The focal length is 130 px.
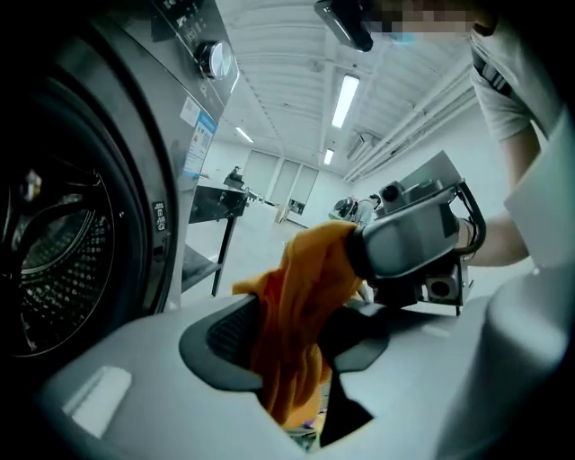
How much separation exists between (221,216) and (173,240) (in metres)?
0.42

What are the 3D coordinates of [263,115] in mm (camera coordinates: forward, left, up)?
(2984, 559, 3018)

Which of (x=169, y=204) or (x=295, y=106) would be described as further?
(x=295, y=106)

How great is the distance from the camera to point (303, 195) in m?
4.75

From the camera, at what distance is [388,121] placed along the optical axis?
5.622 ft

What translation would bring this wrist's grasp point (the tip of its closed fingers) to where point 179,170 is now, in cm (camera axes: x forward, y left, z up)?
(6.0, 17.1, 14.4)

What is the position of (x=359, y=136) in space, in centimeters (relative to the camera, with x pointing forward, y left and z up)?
(240.2, -163.8, 201.7)

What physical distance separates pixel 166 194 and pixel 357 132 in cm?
364.9

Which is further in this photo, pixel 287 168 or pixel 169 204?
pixel 287 168

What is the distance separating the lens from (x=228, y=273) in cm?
133.7

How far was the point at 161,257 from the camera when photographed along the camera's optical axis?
0.20 meters

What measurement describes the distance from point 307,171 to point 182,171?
4944 mm

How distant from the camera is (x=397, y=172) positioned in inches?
82.17

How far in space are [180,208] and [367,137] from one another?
3.49 metres

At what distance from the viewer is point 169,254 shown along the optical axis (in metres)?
0.22

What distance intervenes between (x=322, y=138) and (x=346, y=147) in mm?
778

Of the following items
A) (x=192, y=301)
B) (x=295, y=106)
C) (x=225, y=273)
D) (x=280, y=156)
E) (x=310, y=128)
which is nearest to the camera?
(x=192, y=301)

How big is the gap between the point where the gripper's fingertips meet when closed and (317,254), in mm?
47

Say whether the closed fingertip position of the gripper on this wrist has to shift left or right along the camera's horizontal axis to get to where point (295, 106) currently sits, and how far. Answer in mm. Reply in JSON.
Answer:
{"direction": "right", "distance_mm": 221}

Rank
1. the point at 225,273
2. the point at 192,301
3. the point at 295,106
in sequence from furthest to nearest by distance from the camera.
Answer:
the point at 295,106, the point at 225,273, the point at 192,301

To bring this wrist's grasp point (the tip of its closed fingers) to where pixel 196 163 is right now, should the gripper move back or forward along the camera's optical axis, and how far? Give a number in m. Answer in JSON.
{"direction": "forward", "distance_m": 0.097}

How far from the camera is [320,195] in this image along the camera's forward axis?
4699mm

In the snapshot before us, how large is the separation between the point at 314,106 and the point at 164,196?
10.667 feet

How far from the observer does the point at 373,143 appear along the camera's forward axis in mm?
2373

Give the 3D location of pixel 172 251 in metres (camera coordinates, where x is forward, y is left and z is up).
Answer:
(0.225, 0.226, -0.046)

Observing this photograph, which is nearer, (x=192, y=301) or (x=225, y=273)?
(x=192, y=301)

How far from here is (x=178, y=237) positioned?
0.766ft
